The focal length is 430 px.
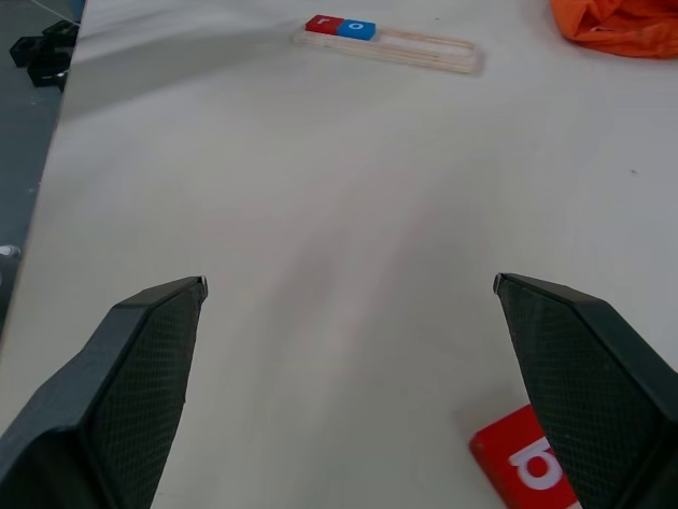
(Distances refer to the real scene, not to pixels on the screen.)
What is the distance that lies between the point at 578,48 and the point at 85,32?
461mm

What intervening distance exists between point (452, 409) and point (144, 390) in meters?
0.115

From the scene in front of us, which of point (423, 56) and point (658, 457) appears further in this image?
point (423, 56)

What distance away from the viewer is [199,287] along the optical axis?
0.325ft

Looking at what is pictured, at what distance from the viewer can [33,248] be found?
0.215m

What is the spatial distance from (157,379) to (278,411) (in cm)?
8.5

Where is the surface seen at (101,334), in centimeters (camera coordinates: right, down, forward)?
(-3.8, 1.3, 6.7)

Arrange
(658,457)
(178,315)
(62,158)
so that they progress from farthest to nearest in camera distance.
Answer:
1. (62,158)
2. (178,315)
3. (658,457)

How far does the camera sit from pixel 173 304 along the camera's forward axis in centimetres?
8.1

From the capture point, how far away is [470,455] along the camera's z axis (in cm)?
14.3

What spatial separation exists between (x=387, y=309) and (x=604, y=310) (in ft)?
0.366

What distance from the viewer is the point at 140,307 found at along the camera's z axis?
7.2 centimetres

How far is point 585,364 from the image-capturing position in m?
0.070

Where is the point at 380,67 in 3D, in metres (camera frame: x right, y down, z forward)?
(0.033, -0.152, 0.344)

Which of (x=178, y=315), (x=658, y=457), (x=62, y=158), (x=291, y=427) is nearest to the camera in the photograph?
(x=658, y=457)

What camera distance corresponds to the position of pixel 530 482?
0.129 metres

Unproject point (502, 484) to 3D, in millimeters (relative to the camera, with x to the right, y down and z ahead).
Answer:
(51, 72, 132)

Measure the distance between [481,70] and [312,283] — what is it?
252mm

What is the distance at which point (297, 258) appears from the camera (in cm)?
20.2

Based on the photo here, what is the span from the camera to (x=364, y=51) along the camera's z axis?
0.364 m

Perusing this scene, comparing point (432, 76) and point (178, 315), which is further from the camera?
point (432, 76)

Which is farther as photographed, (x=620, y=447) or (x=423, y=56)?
(x=423, y=56)

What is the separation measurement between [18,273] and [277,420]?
0.508ft
